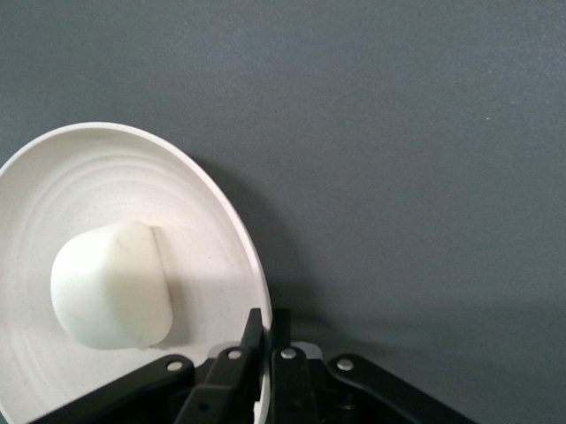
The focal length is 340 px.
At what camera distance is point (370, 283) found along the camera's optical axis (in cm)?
16.6

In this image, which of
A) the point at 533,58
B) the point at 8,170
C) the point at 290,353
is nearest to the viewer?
the point at 290,353

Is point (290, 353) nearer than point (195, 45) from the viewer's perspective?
Yes

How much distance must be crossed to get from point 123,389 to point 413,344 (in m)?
0.13

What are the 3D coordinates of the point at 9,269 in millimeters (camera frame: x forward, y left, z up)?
(196, 160, -33)

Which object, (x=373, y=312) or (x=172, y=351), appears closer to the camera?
(x=373, y=312)

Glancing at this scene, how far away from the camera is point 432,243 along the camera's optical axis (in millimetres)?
158

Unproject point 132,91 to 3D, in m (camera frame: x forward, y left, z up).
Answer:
(0.191, 0.086, 0.069)

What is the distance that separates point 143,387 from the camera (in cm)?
10.1

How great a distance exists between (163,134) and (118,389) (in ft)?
0.43

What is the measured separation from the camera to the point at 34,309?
200 mm

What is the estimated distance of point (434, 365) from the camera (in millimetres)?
161

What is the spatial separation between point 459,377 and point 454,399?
0.44 inches

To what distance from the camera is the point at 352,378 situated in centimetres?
10.3

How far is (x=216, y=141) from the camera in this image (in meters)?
0.18

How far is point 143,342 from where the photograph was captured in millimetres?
162

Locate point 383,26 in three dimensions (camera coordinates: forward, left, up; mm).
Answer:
(157, -45, 86)

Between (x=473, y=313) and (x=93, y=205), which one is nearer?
(x=473, y=313)

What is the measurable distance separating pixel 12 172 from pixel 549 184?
0.835ft

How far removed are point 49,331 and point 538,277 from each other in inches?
10.20

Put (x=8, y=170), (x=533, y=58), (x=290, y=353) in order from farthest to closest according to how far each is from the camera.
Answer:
(x=8, y=170), (x=533, y=58), (x=290, y=353)

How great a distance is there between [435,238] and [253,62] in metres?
0.12

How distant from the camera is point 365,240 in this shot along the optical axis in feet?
0.54
